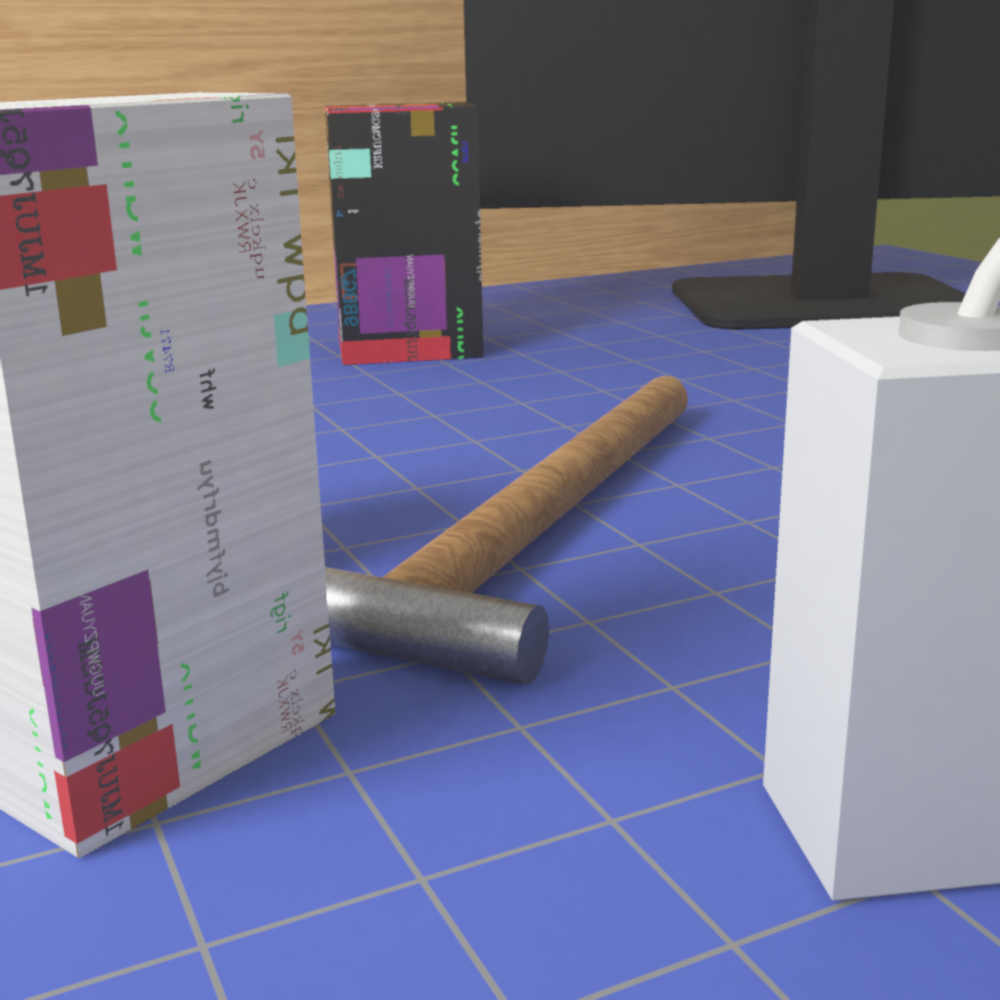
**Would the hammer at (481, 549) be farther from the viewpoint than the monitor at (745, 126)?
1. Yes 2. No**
2. No

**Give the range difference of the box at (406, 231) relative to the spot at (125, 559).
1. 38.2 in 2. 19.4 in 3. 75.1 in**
2. 19.4 in

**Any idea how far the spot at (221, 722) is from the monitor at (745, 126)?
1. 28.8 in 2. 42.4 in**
1. 28.8 in

